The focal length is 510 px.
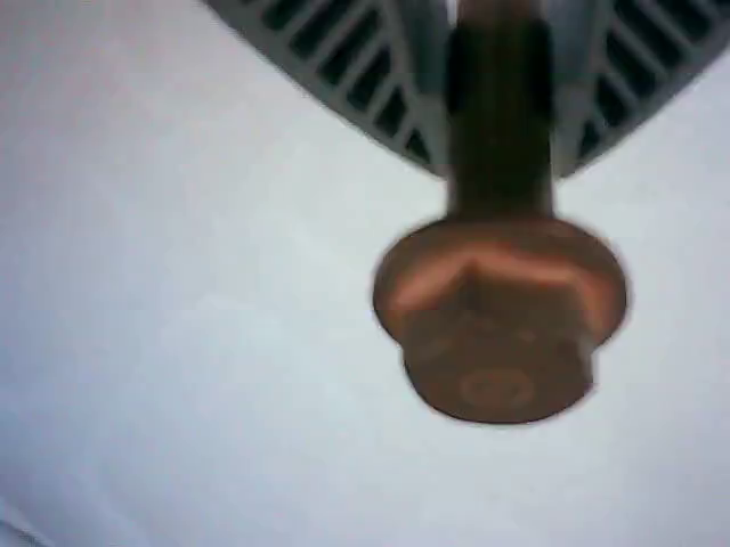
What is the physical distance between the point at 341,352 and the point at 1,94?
0.589 feet

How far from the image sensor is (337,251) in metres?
0.24

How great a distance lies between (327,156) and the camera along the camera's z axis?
233 millimetres

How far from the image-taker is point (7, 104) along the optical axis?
20.9 centimetres

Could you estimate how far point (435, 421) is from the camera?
0.848ft

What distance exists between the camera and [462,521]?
268mm

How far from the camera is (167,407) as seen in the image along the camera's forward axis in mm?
235

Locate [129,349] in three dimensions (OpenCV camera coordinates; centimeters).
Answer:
(-10.4, 3.3, 22.9)

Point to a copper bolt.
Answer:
[499,324]

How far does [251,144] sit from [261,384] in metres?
0.11

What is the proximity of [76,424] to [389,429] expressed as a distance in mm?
143

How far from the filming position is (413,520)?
0.864 feet

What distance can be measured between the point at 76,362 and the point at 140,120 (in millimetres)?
109

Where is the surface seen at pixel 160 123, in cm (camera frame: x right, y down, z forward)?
(-8.7, -6.4, 21.9)

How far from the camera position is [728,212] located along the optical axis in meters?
0.26
